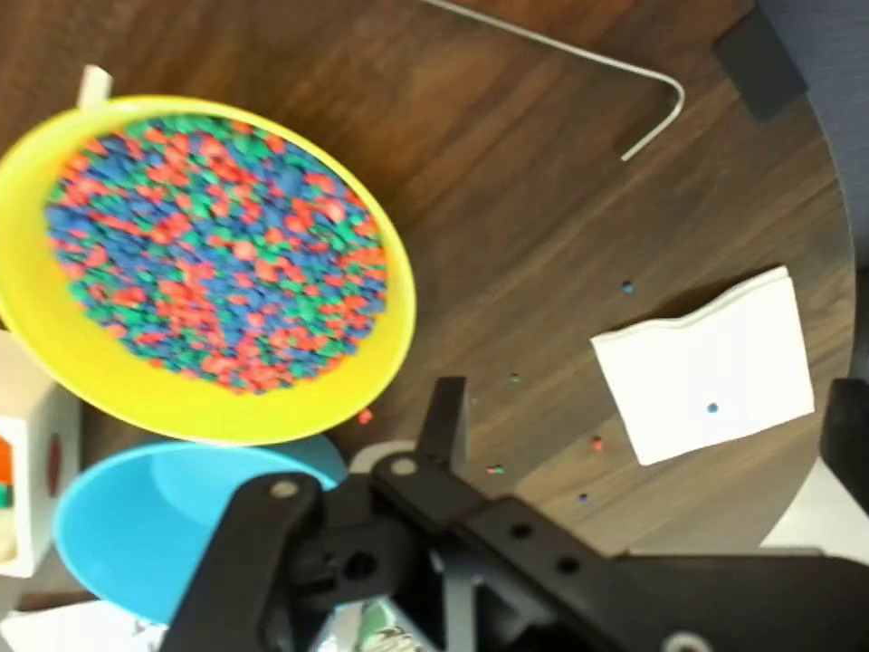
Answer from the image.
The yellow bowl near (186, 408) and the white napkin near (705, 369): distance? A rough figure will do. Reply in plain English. It's about 12 inches.
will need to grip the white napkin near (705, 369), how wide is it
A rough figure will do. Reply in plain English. 5 inches, roughly.
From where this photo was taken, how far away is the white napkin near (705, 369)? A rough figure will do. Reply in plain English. Roughly 16 inches.
